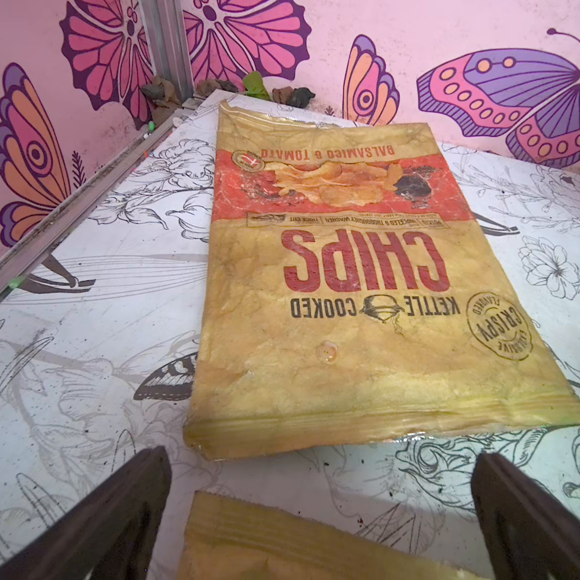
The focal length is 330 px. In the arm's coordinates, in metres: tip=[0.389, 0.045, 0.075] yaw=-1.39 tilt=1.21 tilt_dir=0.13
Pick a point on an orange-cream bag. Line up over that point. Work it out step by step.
Orange-cream bag: pixel (370, 335)
Going straight down, the gripper lands at: (303, 513)
Error right in the image ≈ 0.033 m
Error up in the image ≈ 0.075 m
Image right, in the arm's axes = (cos(yaw), sin(yaw)) = (cos(-1.39), sin(-1.39)) = (0.180, -0.984)
Image up, in the arm's axes = (-sin(yaw), cos(yaw)) = (0.984, 0.180)
Move = error right × image right + error up × image up = 0.033 × (0.180, -0.984) + 0.075 × (0.984, 0.180) = (0.080, -0.019) m
New position = tip + move = (0.389, 0.045) + (0.080, -0.019) = (0.469, 0.026) m
Length of the move = √(0.080² + (-0.019)²) = 0.082 m
Lined up before the move (within 0.02 m)? 0.082 ≥ 0.02, so no
